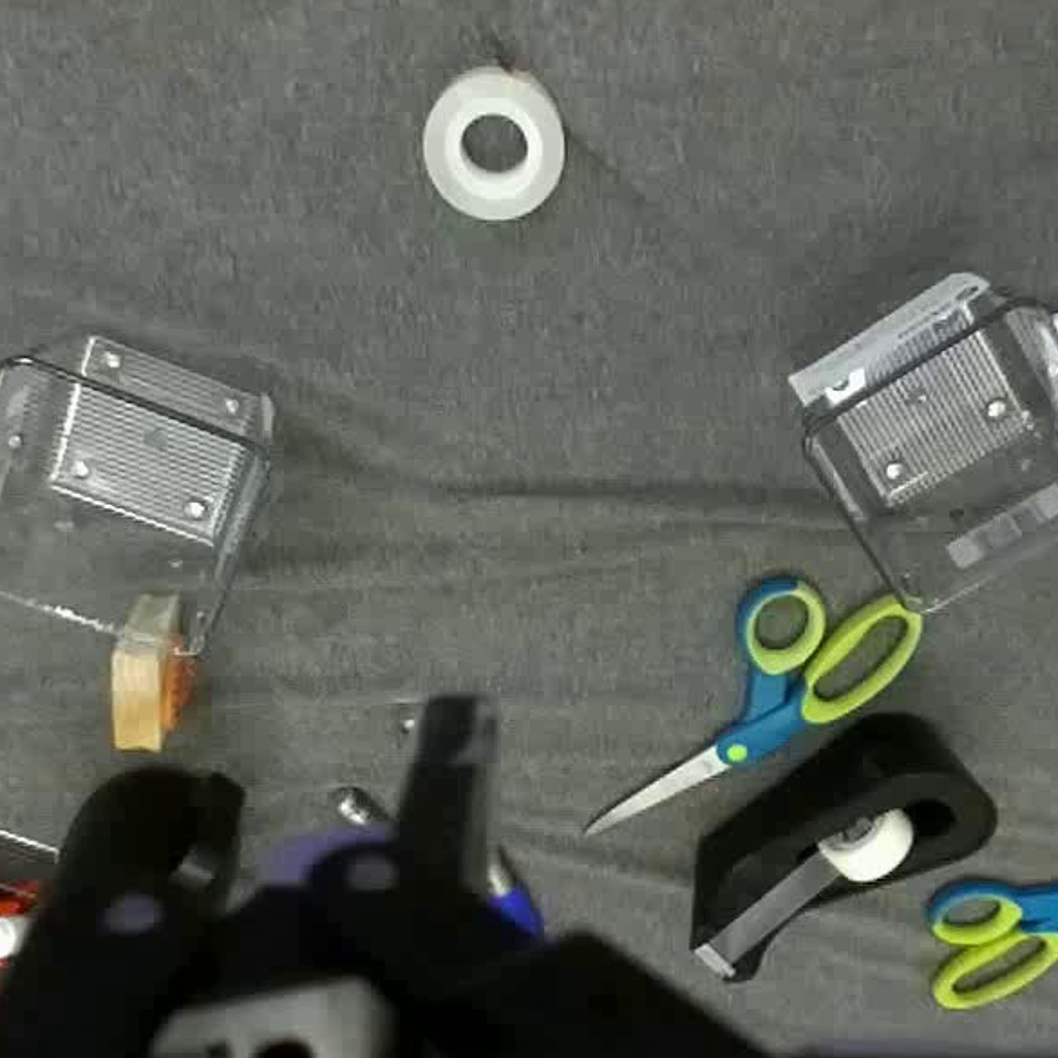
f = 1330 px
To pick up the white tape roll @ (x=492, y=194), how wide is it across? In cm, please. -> 5.4cm
